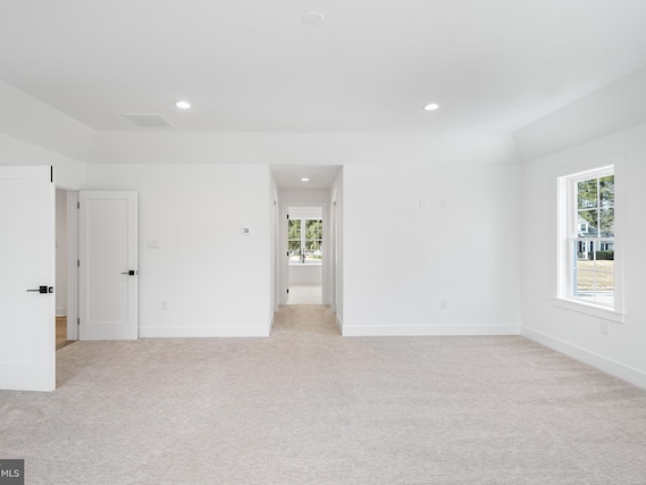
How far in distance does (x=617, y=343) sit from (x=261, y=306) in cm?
412

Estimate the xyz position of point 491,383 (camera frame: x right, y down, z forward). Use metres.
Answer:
(1.60, 1.34, 3.70)

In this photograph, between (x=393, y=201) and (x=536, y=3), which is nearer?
(x=536, y=3)

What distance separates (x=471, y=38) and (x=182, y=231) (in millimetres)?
4238

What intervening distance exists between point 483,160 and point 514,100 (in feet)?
5.41

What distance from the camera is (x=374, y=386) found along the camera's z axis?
3577mm

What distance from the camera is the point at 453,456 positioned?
2.43m

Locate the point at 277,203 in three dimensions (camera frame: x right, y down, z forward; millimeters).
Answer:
(-899, -758, 7475)

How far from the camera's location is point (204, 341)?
511 cm

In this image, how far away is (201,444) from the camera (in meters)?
2.51

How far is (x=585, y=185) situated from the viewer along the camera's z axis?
466 cm

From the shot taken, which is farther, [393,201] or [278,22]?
[393,201]

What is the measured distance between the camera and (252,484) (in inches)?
82.9

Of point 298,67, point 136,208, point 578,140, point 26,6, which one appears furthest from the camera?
point 136,208

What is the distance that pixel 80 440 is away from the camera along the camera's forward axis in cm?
253

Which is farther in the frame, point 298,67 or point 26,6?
point 298,67

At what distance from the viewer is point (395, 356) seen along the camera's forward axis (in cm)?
455

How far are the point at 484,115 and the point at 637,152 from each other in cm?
144

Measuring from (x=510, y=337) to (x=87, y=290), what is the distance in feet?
19.4

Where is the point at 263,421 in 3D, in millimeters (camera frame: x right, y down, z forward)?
(-444, 1344, 2840)

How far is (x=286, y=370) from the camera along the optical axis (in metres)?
3.99

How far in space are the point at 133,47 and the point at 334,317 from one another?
16.9 ft

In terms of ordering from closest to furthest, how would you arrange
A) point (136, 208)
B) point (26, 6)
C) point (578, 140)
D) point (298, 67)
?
point (26, 6) < point (298, 67) < point (578, 140) < point (136, 208)
